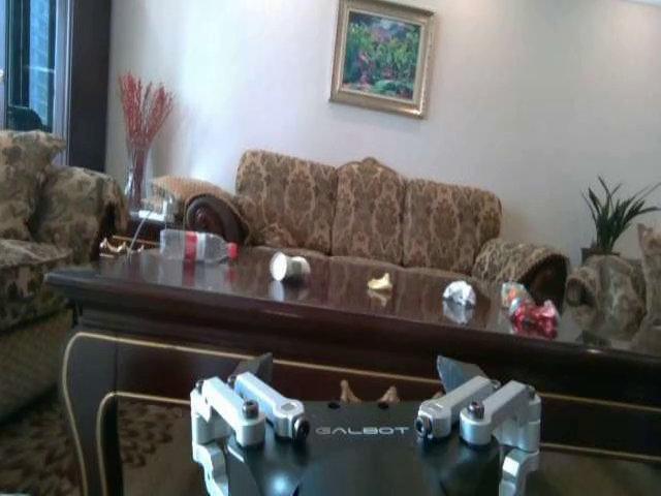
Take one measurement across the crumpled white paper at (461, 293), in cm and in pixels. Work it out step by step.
True span ~ 8.8 cm
Edges: (443, 293), (475, 293)
Span in pixels = 475 - 443 = 32 px
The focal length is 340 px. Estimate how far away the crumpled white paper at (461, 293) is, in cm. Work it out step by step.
Depth = focal length * true span / span in pixels = 340 * 8.8 / 32 = 93.5 cm
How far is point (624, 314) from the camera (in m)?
1.60
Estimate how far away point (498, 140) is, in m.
2.85
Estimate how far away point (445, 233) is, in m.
2.51
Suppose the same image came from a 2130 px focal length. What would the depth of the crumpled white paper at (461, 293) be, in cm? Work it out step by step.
Depth = focal length * true span / span in pixels = 2130 * 8.8 / 32 = 585.8 cm
